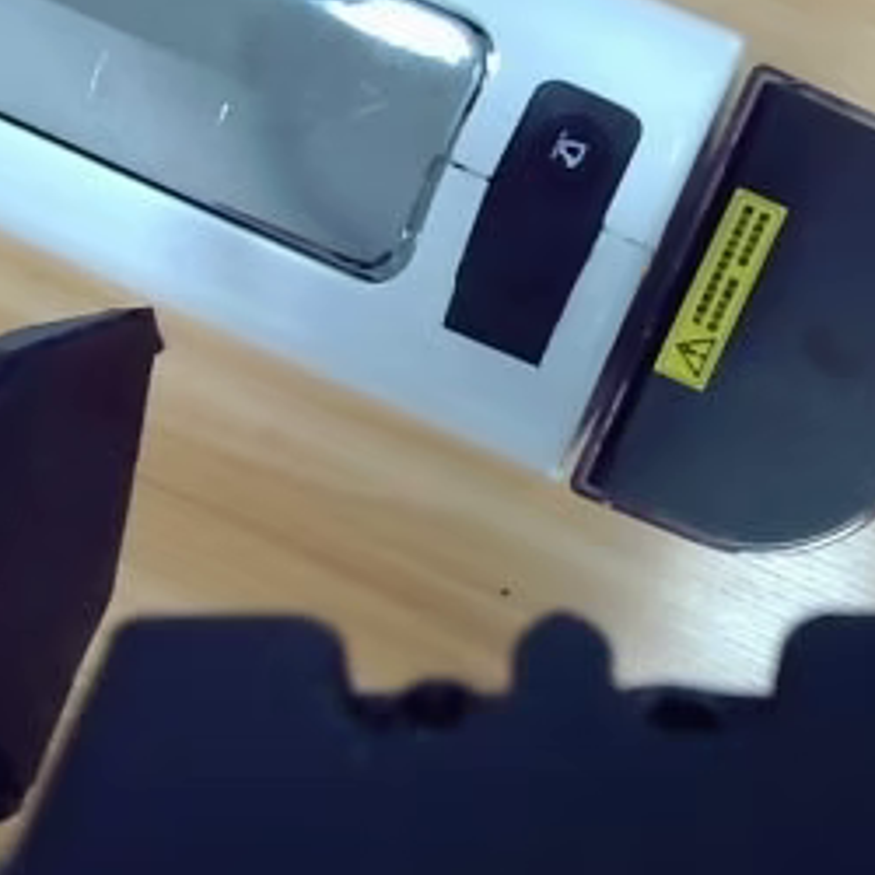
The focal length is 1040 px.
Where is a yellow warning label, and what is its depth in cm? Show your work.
Location: (729, 281)
Endpoints: (677, 383), (762, 199)
Size in the image = √((762 − 677)² + (383 − 199)²) = 203 px
Actual size ≈ 4.5 cm
Depth = focal length × actual size / size in the image = 1040 × 4.5 / 203 = 23.1 cm
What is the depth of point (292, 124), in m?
0.19
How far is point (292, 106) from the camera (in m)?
0.18
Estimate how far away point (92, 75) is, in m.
0.19
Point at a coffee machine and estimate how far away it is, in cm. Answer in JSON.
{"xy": [253, 152], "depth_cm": 18.7}
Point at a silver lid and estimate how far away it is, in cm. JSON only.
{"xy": [57, 8], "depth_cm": 18.8}
